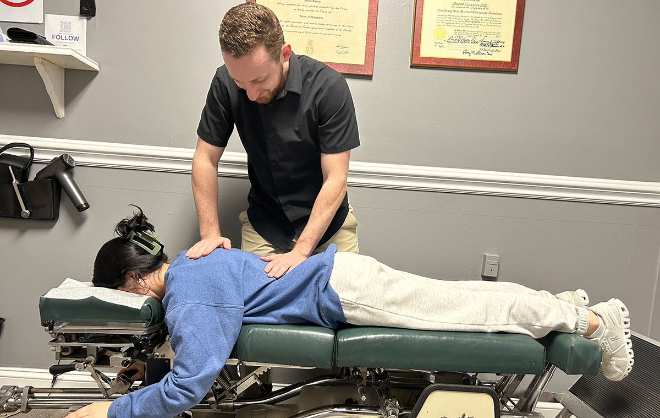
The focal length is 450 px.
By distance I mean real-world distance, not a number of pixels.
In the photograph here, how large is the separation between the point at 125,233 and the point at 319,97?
0.73 metres

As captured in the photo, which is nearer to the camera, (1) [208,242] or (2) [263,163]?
(1) [208,242]

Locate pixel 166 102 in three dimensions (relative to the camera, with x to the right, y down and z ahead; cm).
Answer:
(-64, -42, 176)

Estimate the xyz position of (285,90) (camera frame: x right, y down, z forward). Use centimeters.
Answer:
(-14, -38, 145)

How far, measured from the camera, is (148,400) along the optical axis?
102 cm

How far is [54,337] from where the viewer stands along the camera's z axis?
3.71 feet

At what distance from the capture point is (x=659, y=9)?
177 cm

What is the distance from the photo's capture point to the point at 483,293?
1.24 m

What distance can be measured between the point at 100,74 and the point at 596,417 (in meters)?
2.05

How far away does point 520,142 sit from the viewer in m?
1.81

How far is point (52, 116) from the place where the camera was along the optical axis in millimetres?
1745

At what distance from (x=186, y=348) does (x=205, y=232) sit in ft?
1.76

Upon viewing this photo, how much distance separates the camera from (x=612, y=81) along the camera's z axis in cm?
180

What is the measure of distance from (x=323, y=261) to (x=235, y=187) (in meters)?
0.71

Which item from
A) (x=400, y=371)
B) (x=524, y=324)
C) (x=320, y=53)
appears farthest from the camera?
(x=320, y=53)

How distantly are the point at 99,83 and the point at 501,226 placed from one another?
168cm

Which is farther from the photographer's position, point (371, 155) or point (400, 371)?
point (371, 155)

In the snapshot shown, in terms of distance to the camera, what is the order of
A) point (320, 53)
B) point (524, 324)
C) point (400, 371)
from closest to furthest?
point (524, 324) < point (400, 371) < point (320, 53)

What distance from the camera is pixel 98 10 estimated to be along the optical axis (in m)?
1.71

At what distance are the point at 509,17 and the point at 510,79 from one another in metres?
0.23

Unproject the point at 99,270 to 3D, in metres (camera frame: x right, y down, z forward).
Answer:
(-0.65, 0.17, 1.28)

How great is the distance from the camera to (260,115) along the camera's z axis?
1510 millimetres

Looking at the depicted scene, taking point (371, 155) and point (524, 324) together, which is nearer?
point (524, 324)
